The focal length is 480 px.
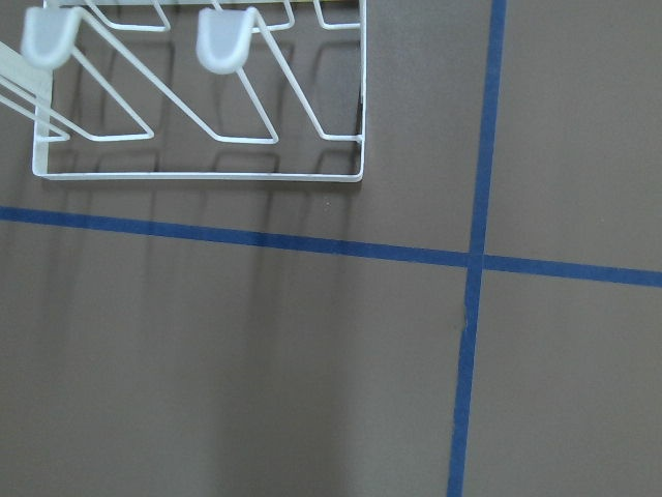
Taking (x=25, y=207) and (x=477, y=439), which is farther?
(x=25, y=207)

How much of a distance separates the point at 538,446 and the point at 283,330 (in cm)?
18.1

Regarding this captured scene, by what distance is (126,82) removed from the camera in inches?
13.50

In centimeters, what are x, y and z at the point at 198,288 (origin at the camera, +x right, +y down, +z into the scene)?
(-9.3, 2.8, 33.0)

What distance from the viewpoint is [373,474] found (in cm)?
31.3

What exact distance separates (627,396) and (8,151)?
457 mm

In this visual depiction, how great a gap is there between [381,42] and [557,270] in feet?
0.642

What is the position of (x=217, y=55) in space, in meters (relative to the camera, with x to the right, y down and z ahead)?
(-0.042, -0.070, 0.173)

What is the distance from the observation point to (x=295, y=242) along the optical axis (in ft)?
1.077

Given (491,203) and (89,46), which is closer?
(491,203)

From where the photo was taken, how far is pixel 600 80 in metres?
0.322

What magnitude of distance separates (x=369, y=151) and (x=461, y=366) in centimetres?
15.6

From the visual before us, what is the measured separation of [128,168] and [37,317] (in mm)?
123

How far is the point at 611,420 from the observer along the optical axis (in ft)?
1.002

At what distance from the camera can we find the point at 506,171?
12.67 inches

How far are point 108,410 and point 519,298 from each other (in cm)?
28.8

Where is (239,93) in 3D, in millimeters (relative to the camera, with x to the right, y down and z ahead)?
(-66, -109, 339)

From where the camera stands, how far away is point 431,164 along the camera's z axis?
1.069ft

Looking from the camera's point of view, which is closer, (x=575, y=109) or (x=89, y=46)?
(x=575, y=109)

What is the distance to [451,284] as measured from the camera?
1.046 ft

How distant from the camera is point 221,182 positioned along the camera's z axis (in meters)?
0.334
